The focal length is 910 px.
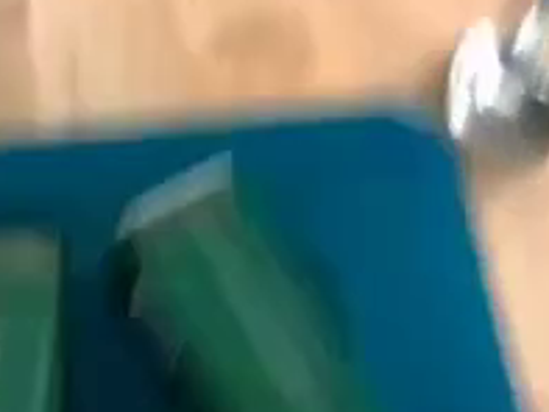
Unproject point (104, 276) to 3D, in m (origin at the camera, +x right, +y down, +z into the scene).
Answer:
(-0.046, 0.019, 0.242)

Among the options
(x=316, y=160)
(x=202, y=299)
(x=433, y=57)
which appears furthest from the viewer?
(x=433, y=57)

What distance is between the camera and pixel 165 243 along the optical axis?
201mm

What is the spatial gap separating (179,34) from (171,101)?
24 millimetres

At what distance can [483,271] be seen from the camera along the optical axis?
0.678 feet

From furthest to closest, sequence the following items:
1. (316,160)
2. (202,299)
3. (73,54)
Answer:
(73,54) → (316,160) → (202,299)

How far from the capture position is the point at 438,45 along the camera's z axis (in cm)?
30.7

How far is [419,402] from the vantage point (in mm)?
222

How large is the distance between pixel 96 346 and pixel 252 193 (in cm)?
6.5

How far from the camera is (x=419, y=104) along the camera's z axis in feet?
0.975

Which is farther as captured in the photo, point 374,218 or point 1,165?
point 374,218

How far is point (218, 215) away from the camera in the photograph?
8.10 inches

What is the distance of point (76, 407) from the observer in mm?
236

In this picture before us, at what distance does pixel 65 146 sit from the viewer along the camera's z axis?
20.1 cm

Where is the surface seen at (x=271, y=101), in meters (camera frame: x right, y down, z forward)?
(-0.001, -0.033, 0.286)

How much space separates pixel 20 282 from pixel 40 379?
2.3 centimetres

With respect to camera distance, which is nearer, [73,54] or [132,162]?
[132,162]

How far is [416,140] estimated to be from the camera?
21.7 cm

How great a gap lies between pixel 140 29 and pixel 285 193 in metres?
0.093

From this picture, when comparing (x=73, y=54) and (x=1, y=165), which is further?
(x=73, y=54)

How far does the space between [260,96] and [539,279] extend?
0.103m

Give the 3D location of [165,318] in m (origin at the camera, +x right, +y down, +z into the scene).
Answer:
(-0.024, 0.024, 0.197)

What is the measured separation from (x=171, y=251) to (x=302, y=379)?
1.56 inches
